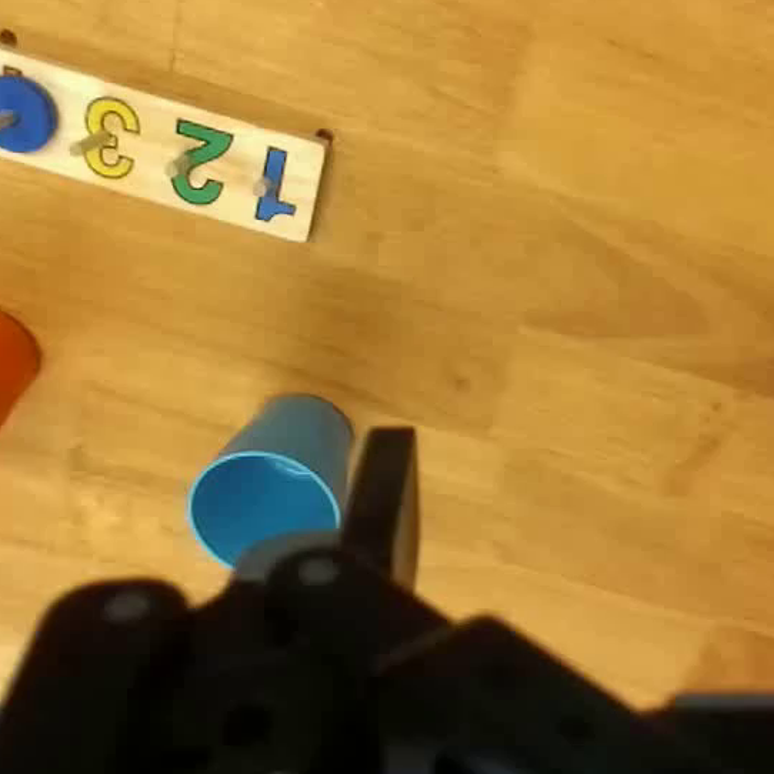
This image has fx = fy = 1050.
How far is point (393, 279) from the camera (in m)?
0.554
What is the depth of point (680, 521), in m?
0.606
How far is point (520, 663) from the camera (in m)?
0.091
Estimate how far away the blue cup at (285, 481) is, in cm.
56.9
